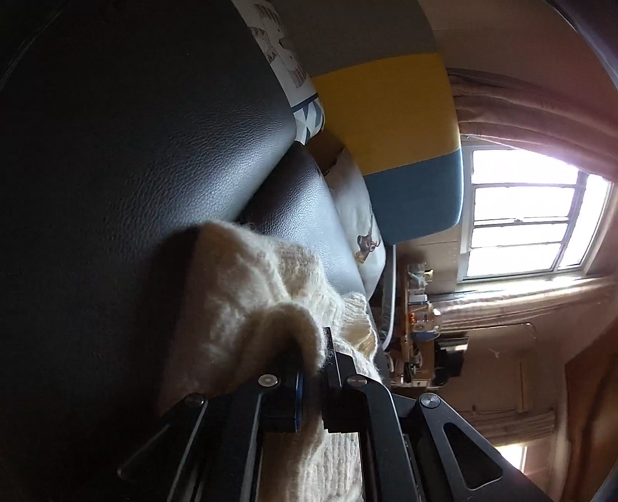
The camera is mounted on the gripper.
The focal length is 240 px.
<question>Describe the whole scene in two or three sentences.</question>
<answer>A black two-jawed gripper is at a cream knitted item lying on a dark leather-like seat. Behind it are cushions, a panel with grey, yellow and blue sections, and a table covered with assorted items. The room appears turned on its side, with daylight coming through a curtained window.</answer>
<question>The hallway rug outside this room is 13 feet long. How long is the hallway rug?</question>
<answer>The hallway rug is 13 feet long.</answer>
<question>How far is it from the black leather sofa at x=135, y=154 over to the cluttered table at x=417, y=331?</question>
<answer>My estimate is 1894 mm.</answer>
<question>distance camera the spot at x=319, y=96</question>
<answer>Around 566 mm.</answer>
<question>Which one's further back, the cream knitted sweater at x=240, y=293 or the spot at x=272, y=223?</question>
<answer>The spot at x=272, y=223, I'd say.</answer>
<question>The black leather sofa at x=135, y=154 further away than the cluttered table at x=417, y=331?</question>
<answer>Nope.</answer>
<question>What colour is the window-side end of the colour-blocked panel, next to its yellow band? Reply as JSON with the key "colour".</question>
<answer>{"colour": "blue"}</answer>
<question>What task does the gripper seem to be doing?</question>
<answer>Handling a knitted garment</answer>
